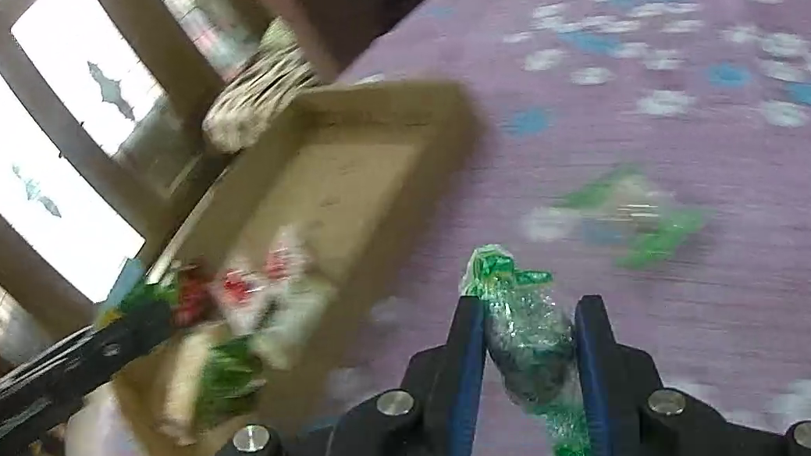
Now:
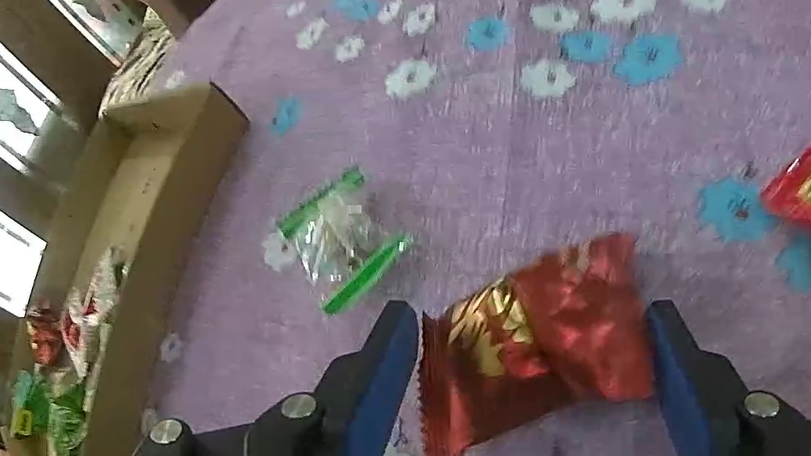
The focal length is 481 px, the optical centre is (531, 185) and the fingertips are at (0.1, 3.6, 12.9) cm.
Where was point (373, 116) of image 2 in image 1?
[629, 129]
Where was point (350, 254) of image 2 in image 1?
[644, 229]
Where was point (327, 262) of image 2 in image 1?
[617, 235]
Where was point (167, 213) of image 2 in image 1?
[416, 188]
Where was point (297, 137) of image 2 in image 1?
[544, 140]
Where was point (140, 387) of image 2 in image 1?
[340, 346]
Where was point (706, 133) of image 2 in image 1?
out of view
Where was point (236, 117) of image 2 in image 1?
[473, 119]
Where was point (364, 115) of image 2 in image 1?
[619, 127]
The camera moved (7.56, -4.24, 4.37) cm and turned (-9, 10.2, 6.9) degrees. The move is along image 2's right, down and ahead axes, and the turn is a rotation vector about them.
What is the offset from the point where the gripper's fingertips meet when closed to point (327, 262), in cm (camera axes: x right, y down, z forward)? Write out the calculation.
Same point in image 1: (617, 235)
Lens distortion: too large to triangulate
Depth by eye ≈ 15.4 cm
Right of the camera ≈ -7.0 cm
Down from the camera ≈ 2.7 cm
From the fingertips = (right, down, depth) - fingertips = (-7.0, 2.7, 15.4) - (0.1, 3.6, 12.9) = (-7.1, -0.9, 2.5) cm
Is that point where the fingertips would close? no
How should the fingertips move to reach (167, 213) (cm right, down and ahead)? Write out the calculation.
Same point in image 1: (416, 188)
Lens distortion: too large to triangulate
Depth by eye ≈ 19.6 cm
Right of the camera ≈ -18.8 cm
Down from the camera ≈ 1.4 cm
From the fingertips = (right, down, depth) - fingertips = (-18.8, 1.4, 19.6) - (0.1, 3.6, 12.9) = (-18.9, -2.2, 6.7) cm
Is that point where the fingertips would close? no
